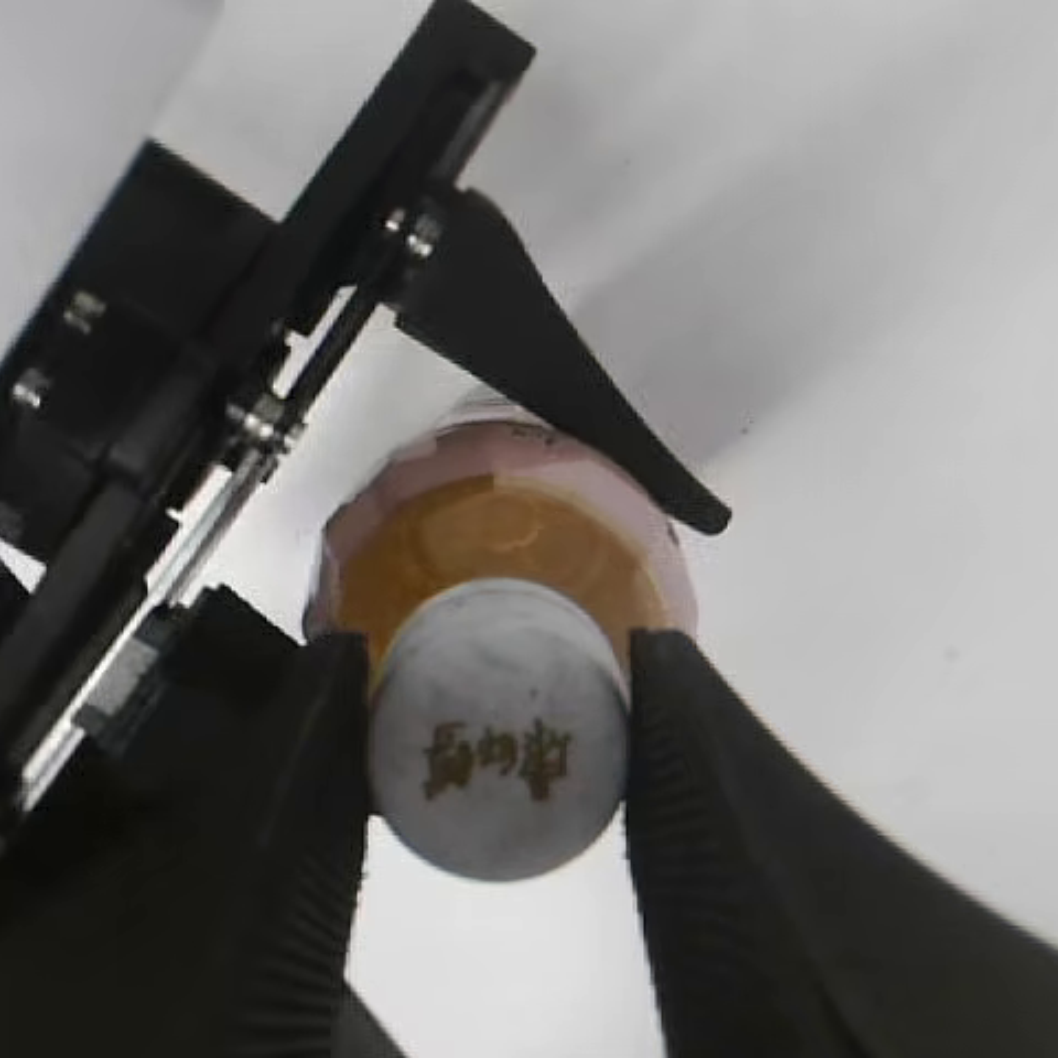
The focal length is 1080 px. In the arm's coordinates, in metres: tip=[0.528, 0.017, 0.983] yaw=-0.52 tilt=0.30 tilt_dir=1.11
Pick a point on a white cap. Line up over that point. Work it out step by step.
White cap: pixel (497, 750)
Spot straight below the gripper: (501, 716)
Error right in the image ≈ 0.000 m
Error up in the image ≈ -0.001 m
Image right, in the arm's axes = (cos(yaw), sin(yaw)) = (cos(-0.52), sin(-0.52)) = (0.868, -0.497)
Image up, in the arm's axes = (-sin(yaw), cos(yaw)) = (0.497, 0.868)
Move = error right * image right + error up * image up = 0.000 * (0.868, -0.497) + (-0.001) * (0.497, 0.868) = (0.000, -0.001) m
Goal = tip + move = (0.528, 0.017) + (0.000, -0.001) = (0.528, 0.016) m
Distance to move = sqrt(0.000^2 + (-0.001)^2) = 0.001 m
Already lined up (within 0.02 m)? 0.001 < 0.02, so yes
